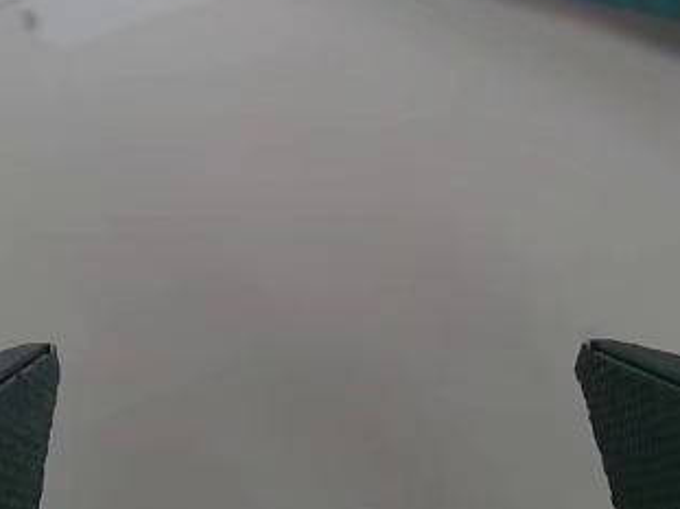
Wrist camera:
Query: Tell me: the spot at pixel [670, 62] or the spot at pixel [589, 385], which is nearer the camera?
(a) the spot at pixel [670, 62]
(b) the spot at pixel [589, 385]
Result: b
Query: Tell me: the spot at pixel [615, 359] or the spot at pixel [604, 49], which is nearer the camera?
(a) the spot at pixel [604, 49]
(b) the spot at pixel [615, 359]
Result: b
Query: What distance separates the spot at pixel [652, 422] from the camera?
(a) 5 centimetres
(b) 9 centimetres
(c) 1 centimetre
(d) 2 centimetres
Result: b
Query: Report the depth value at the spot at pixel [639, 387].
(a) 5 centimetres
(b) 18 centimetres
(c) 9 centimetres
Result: c
